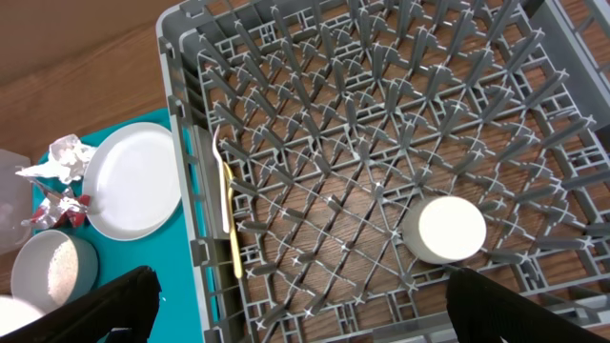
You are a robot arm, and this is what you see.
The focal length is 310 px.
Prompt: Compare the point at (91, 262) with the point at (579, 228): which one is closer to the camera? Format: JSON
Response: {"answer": "point at (579, 228)"}

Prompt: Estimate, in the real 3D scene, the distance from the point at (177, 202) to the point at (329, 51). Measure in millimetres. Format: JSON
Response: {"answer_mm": 311}

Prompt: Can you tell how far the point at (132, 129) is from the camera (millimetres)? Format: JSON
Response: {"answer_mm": 506}

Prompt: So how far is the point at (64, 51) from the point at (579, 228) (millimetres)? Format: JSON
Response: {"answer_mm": 850}

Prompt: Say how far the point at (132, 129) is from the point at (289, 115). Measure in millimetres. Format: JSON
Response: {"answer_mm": 265}

